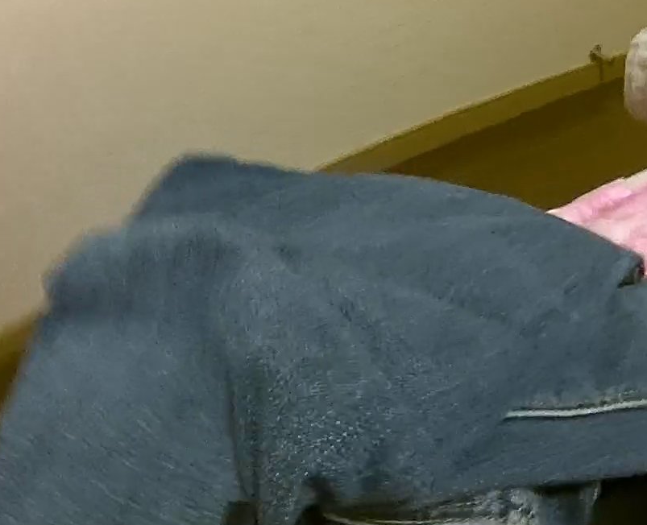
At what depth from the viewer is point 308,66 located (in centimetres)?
109.4

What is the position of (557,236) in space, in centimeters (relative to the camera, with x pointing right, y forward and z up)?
(10.9, 26.7, 1.5)

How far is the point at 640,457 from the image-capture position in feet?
0.579

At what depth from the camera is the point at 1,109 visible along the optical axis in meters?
0.888

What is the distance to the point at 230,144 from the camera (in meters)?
1.120

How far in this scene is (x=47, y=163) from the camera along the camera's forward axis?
979 millimetres

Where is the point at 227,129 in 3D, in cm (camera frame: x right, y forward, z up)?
(-17.4, 110.0, 25.3)

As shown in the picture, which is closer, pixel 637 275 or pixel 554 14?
pixel 637 275

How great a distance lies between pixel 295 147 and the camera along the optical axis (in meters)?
1.184

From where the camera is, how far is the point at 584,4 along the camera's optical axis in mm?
1239

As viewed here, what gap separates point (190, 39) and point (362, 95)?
1.195 feet

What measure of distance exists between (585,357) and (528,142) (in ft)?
3.928

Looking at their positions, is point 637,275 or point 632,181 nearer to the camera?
point 637,275

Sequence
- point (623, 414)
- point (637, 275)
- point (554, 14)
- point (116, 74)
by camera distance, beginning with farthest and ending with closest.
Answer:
1. point (554, 14)
2. point (116, 74)
3. point (637, 275)
4. point (623, 414)

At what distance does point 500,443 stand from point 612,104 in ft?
4.775

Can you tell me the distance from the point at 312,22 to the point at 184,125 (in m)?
0.300

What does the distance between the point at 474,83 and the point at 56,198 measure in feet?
2.924

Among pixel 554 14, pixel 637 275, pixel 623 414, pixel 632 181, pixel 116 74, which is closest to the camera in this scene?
pixel 623 414

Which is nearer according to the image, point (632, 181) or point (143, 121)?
point (632, 181)

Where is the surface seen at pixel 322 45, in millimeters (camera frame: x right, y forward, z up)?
(3, 1083, 411)

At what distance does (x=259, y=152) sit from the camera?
3.790 ft

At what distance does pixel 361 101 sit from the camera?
3.892 ft

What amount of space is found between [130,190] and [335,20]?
1.625 ft
